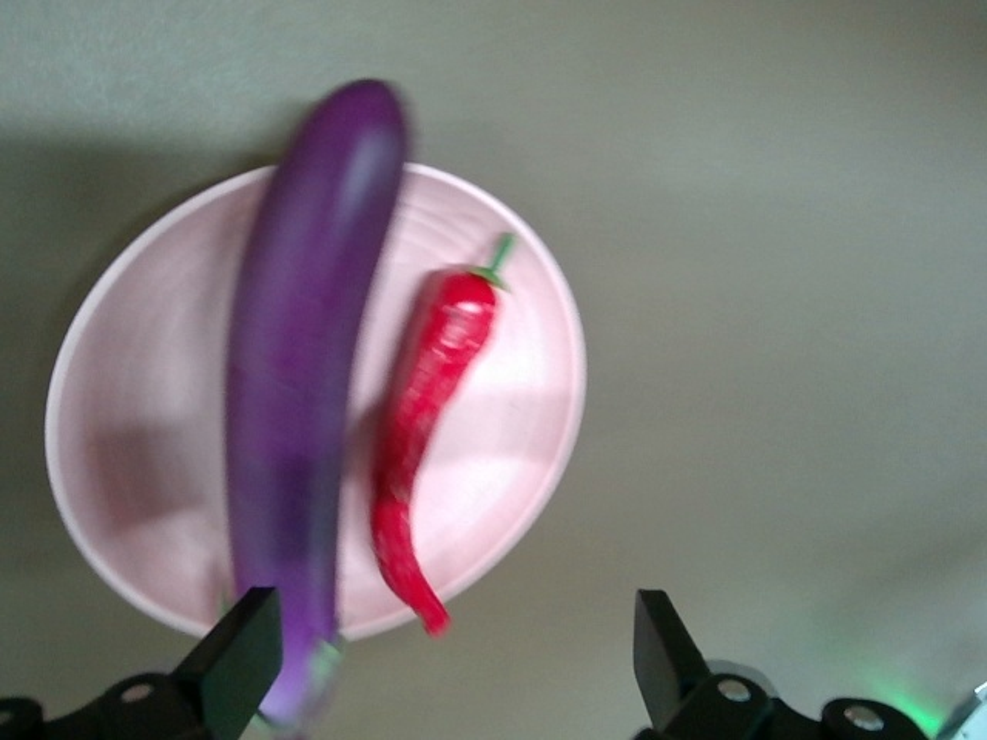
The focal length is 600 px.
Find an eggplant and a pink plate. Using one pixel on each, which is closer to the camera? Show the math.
Eggplant: at (330, 199), depth ≈ 17.5 cm
Pink plate: at (134, 396), depth ≈ 20.1 cm
Depths: 17.5 < 20.1
Answer: eggplant
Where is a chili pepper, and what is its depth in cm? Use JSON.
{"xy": [454, 315], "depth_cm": 22.8}
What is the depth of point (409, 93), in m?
0.220
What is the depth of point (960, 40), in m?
0.359
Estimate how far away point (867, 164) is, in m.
0.356
